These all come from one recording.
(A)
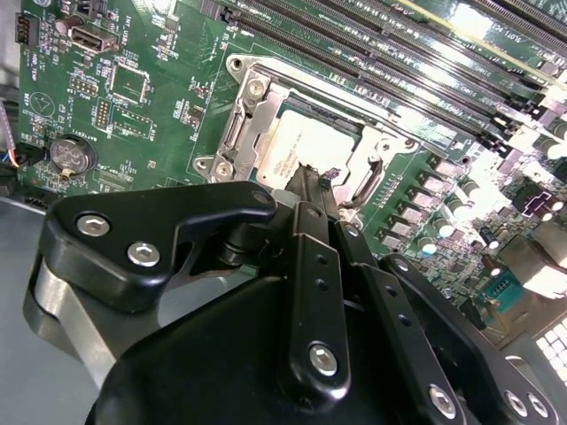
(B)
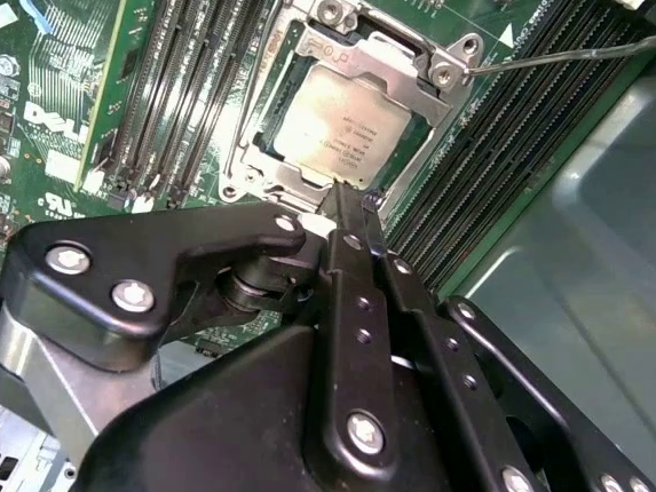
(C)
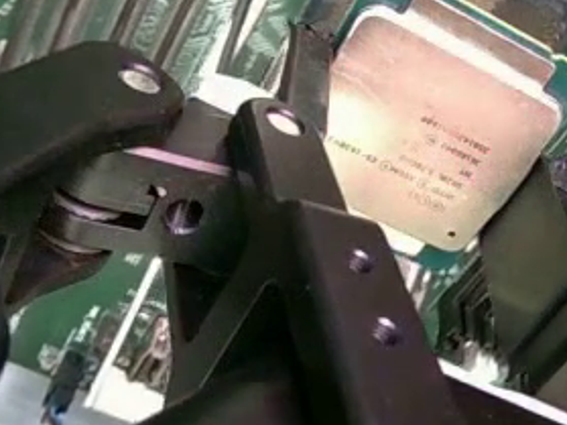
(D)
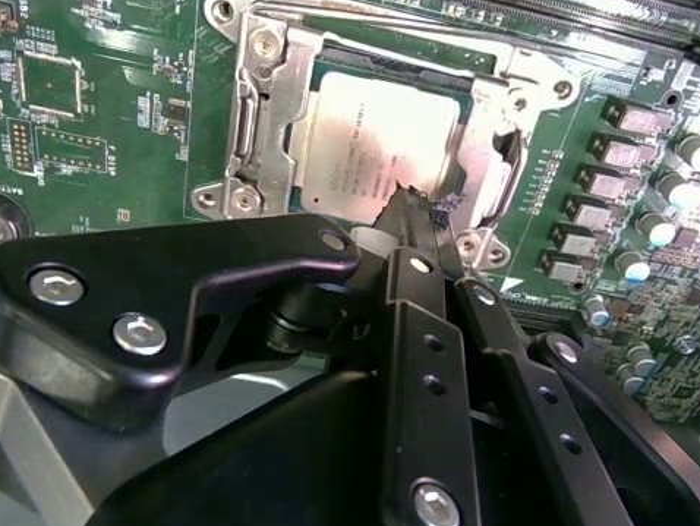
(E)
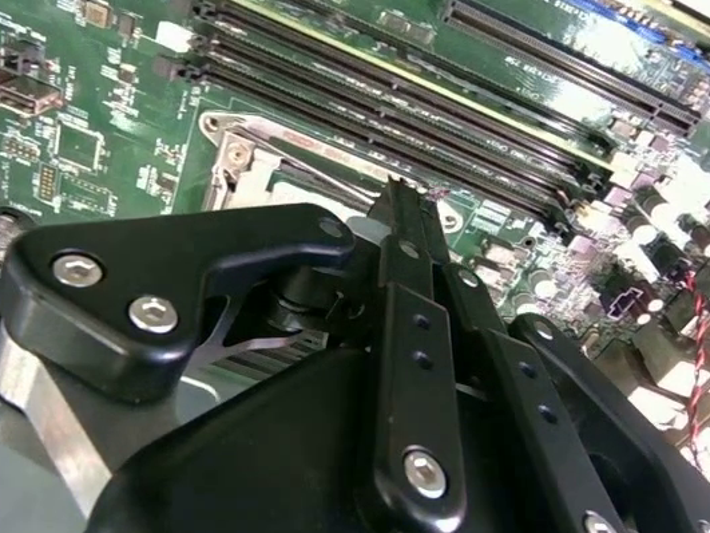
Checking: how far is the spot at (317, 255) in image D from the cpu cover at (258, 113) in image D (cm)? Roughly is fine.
My estimate is 7 cm.
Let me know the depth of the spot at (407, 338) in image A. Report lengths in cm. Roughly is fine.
The depth is 8 cm.
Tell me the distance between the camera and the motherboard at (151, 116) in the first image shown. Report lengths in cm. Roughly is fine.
The depth is 18 cm.
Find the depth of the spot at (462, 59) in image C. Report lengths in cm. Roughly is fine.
Close to 14 cm.
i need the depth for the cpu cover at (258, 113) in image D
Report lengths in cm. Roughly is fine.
16 cm or so.
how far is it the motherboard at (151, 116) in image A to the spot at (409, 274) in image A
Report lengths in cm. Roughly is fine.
I'd say 14 cm.
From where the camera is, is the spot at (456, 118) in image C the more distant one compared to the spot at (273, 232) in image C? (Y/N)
Y
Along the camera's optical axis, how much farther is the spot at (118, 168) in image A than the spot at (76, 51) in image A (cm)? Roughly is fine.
Roughly 3 cm.
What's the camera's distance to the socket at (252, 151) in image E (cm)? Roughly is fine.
The camera is 19 cm from the socket at (252, 151) in image E.
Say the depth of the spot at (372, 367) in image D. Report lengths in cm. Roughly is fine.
The spot at (372, 367) in image D sits about 9 cm away.
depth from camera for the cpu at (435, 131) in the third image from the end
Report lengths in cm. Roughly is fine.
Somewhere near 14 cm.
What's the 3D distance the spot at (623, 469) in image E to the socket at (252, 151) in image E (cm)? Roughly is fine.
Just about 15 cm.
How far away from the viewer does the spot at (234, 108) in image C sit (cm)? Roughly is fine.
About 12 cm.
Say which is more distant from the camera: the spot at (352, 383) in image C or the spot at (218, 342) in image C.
That's the spot at (218, 342) in image C.
